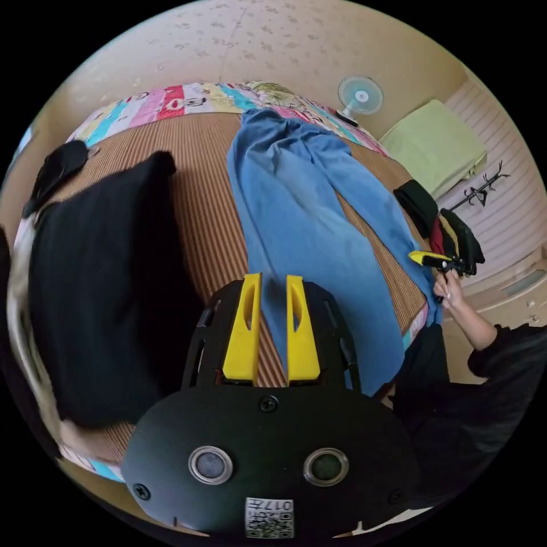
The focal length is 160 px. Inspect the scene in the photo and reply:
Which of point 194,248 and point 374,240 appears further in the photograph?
point 374,240

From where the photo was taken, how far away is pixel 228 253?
9.28 inches

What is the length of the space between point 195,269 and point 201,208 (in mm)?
114

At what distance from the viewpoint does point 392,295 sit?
13.04 inches

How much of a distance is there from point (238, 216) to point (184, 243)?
0.10 m

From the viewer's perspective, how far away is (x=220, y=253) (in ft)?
0.76

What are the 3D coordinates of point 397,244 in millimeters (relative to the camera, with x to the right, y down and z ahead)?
(354, -103, 381)

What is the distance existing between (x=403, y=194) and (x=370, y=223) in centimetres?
44.7

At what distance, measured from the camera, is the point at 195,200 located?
0.811 feet

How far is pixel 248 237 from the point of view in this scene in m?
0.25

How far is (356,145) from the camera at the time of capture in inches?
25.85

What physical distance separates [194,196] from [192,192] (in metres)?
0.01

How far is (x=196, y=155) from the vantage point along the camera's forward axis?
283mm

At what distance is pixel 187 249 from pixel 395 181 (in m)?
1.05

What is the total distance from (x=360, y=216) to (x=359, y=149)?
0.64 m

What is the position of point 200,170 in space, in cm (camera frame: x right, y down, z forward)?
(-15.9, -23.0, 27.1)

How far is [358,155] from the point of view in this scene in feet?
1.91

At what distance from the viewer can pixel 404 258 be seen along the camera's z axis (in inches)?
15.00

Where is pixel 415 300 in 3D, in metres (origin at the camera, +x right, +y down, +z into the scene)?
(0.411, 0.062, 0.368)

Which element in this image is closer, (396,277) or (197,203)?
(197,203)
